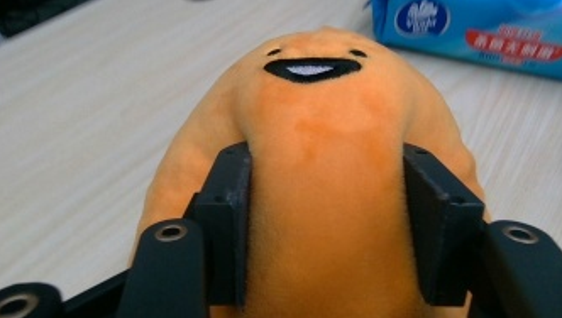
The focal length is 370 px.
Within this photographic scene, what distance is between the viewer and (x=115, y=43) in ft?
1.065

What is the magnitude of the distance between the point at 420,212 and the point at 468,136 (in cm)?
16.5

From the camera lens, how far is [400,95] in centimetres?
10.1

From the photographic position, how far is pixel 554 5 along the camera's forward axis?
0.694 feet

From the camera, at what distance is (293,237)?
8.3 centimetres

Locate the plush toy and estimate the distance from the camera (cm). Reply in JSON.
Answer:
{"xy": [329, 112], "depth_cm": 9.0}

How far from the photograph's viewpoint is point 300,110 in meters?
0.091

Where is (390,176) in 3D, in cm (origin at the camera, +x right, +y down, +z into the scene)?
(2.6, 0.4, 8.8)

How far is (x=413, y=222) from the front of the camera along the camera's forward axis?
3.38 inches

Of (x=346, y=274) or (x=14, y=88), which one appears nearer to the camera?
(x=346, y=274)

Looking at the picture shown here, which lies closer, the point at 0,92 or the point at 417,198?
the point at 417,198

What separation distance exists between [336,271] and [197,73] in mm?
237

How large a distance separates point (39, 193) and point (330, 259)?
0.698 feet

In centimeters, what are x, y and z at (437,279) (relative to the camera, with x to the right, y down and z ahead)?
(3.3, 2.5, 7.6)

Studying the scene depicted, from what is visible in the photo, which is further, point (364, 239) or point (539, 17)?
point (539, 17)

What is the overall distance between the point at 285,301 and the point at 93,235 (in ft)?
0.525

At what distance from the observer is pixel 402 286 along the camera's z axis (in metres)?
0.084

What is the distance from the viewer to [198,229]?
70mm

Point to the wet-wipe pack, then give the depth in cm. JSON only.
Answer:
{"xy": [523, 2], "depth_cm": 21.8}
